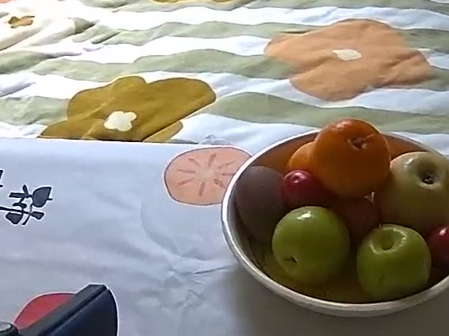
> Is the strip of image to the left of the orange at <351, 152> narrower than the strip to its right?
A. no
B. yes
A
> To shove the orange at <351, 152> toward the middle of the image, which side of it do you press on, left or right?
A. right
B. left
A
